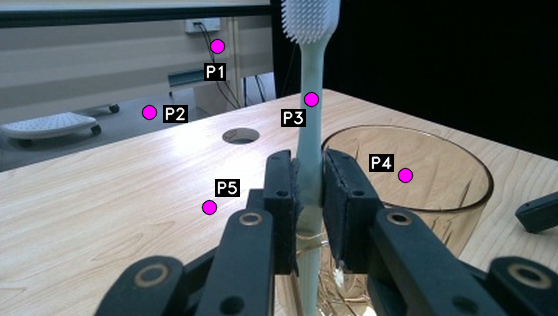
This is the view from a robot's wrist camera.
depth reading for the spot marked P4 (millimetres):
174
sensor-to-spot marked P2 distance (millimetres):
1964
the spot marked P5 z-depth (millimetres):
257
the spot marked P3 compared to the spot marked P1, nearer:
spot marked P3
